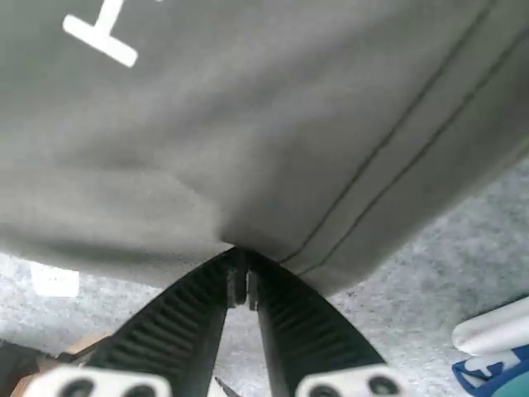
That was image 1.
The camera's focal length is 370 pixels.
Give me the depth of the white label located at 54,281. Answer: About 0.193 metres
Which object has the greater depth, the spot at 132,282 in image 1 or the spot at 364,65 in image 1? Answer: The spot at 132,282 in image 1
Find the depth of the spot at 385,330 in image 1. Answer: About 0.175 metres
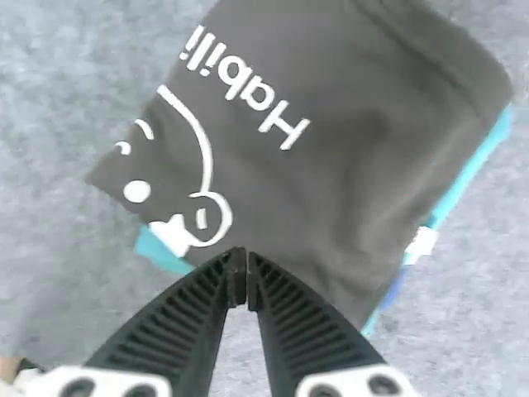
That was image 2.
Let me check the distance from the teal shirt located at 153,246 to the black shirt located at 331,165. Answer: About 0.103 metres
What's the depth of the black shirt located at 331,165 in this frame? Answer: About 0.185 metres
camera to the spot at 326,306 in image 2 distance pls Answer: About 0.102 metres
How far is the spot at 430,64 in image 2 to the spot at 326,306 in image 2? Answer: About 0.126 metres
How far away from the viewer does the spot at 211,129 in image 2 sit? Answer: About 0.186 metres
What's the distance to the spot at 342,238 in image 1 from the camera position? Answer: About 0.130 metres
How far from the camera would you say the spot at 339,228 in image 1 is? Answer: About 0.128 metres
